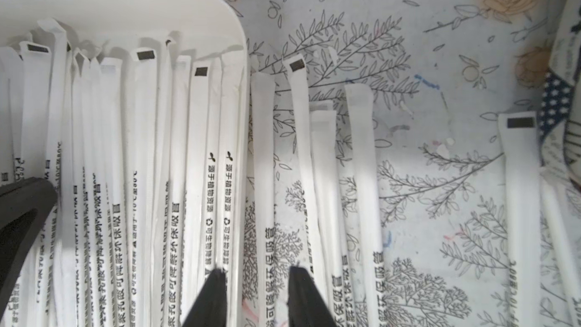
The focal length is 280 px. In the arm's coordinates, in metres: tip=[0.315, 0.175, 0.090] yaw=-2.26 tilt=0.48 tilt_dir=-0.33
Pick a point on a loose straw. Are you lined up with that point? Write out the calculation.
Loose straw: at (264, 175)
Going straight down, the gripper lands at: (281, 212)
Error right in the image ≈ -0.009 m
Error up in the image ≈ 0.019 m
Image right, in the arm's axes = (cos(yaw), sin(yaw)) = (cos(-2.26), sin(-2.26)) = (-0.636, -0.772)
Image up, in the arm's axes = (-sin(yaw), cos(yaw)) = (0.772, -0.636)
Move = error right × image right + error up × image up = -0.009 × (-0.636, -0.772) + 0.019 × (0.772, -0.636) = (0.020, -0.005) m
New position = tip + move = (0.315, 0.175) + (0.020, -0.005) = (0.335, 0.170) m
Length of the move = √(0.020² + (-0.005)²) = 0.021 m
Lined up (within 0.02 m)? 0.021 ≥ 0.02, so no
